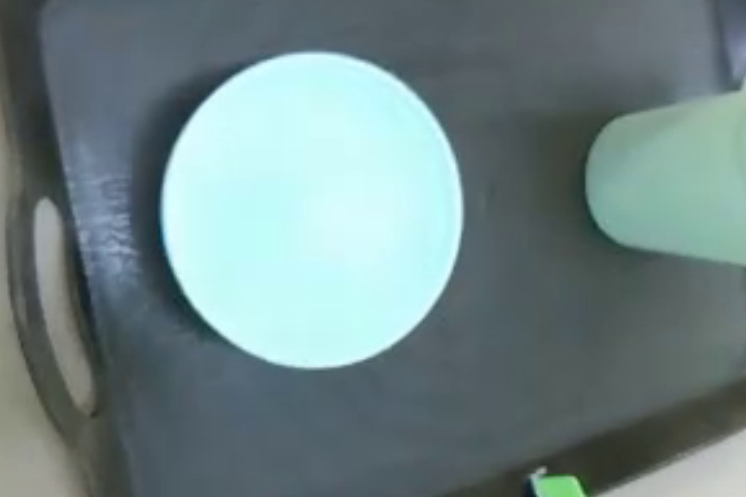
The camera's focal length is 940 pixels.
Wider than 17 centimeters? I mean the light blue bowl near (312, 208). nope
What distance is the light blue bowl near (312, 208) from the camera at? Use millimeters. around 338 millimeters
